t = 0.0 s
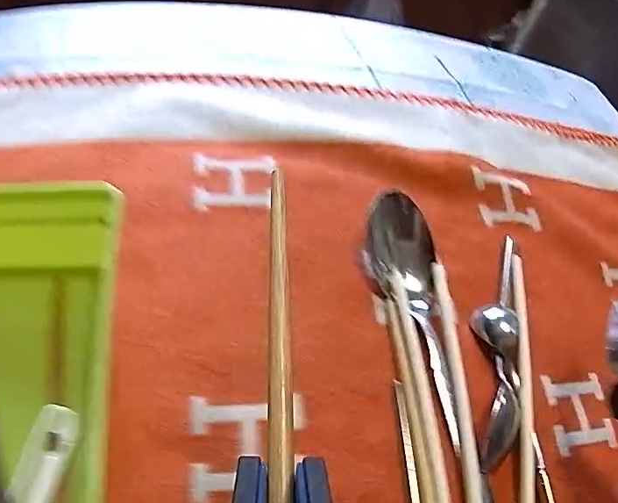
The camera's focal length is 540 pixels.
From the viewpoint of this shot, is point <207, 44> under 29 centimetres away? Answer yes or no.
No.
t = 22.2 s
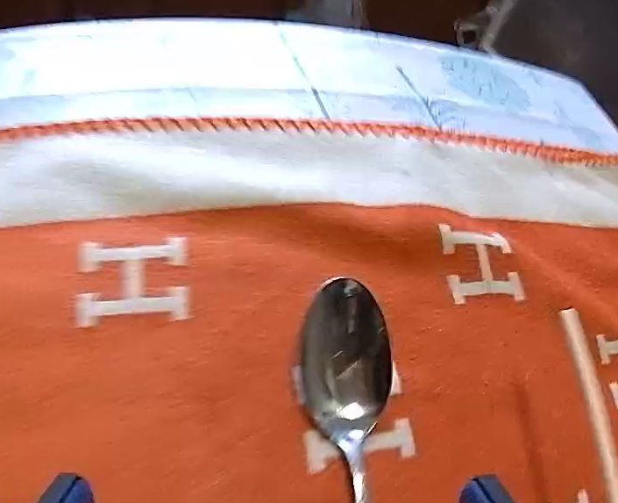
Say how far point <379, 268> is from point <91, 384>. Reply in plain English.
About 14.3 centimetres, straight-line.
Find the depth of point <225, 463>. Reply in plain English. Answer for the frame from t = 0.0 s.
19.7 centimetres, roughly.
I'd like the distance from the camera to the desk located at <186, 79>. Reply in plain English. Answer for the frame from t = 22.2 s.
Approximately 33.6 centimetres.
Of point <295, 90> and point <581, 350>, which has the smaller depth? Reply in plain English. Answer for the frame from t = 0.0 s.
Should be point <581, 350>.
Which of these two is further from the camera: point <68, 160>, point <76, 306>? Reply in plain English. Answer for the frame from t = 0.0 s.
I think point <68, 160>.
